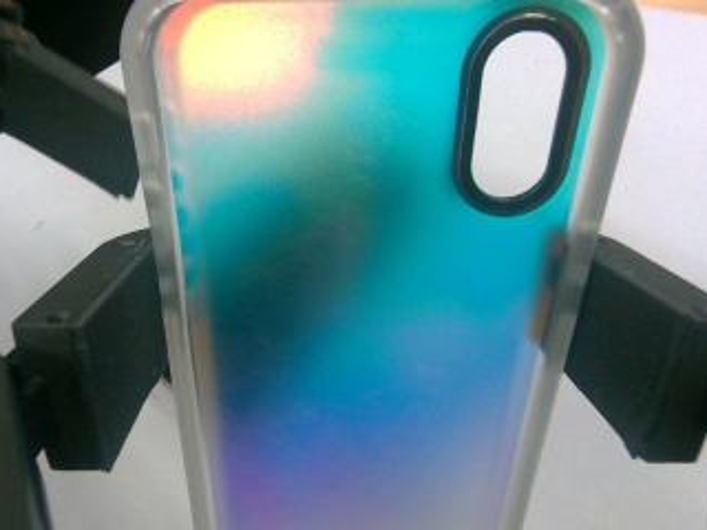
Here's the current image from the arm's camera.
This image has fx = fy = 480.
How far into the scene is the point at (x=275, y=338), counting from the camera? 8.3 cm
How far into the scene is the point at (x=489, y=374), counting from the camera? 8.9 cm
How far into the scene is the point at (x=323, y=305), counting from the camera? 8.2 cm
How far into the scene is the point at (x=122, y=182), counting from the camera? 12.9 cm
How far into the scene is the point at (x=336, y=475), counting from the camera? 9.5 cm
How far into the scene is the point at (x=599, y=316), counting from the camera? 8.4 cm
